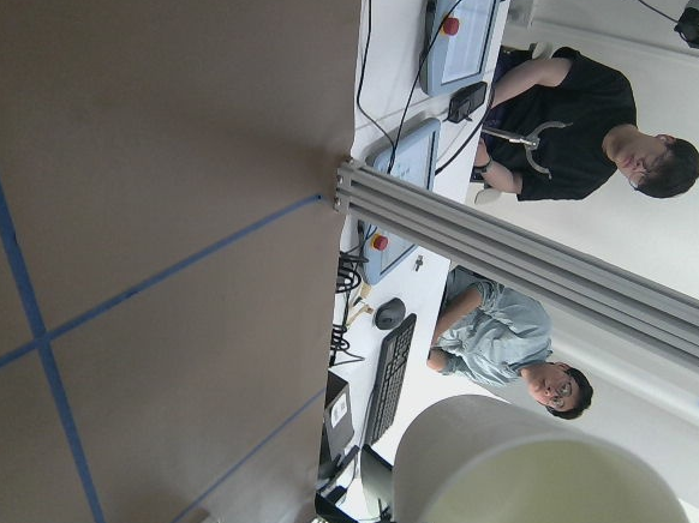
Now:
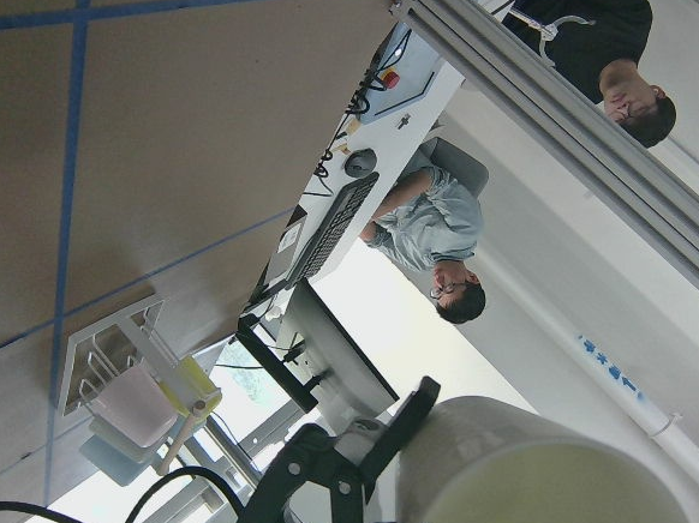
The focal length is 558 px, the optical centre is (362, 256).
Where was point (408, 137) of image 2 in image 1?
[431, 272]
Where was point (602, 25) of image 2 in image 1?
[585, 106]
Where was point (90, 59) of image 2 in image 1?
[63, 366]
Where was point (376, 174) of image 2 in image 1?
[413, 315]
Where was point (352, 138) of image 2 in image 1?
[370, 298]
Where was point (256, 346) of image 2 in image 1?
[344, 522]
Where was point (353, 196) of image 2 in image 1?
[397, 343]
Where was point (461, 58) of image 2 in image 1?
[404, 230]
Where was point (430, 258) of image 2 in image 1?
[509, 370]
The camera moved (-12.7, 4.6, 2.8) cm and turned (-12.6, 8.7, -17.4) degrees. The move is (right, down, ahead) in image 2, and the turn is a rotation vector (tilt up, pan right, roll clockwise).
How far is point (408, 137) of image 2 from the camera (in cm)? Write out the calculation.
Same point in image 1: (431, 272)
Lens distortion: small
With the camera's turn undone = (431, 272) rotated by (12.6, -8.7, 17.4) degrees = (358, 157)
Shift in x = 358 - 408 = -50 px
Pixels from centre = 358 - 362 = -4 px
Depth = (focal length * move right - pixels from centre * move ahead) / shift = (558 * (-12.7) - (-4) * 2.8) / (-50) = (-7086.6 - (-11.2)) / (-50) = -7075.4 / (-50) = 141.5 cm
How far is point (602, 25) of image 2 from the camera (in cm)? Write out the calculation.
Same point in image 1: (585, 106)
Lens distortion: small
With the camera's turn undone = (585, 106) rotated by (12.6, -8.7, 17.4) degrees = (558, 43)
Shift in x = 558 - 602 = -44 px
Pixels from centre = 558 - 362 = 196 px
Depth = (focal length * move right - pixels from centre * move ahead) / shift = (558 * (-12.7) - 196 * 2.8) / (-44) = (-7086.6 - 548.8) / (-44) = -7635.4 / (-44) = 173.5 cm
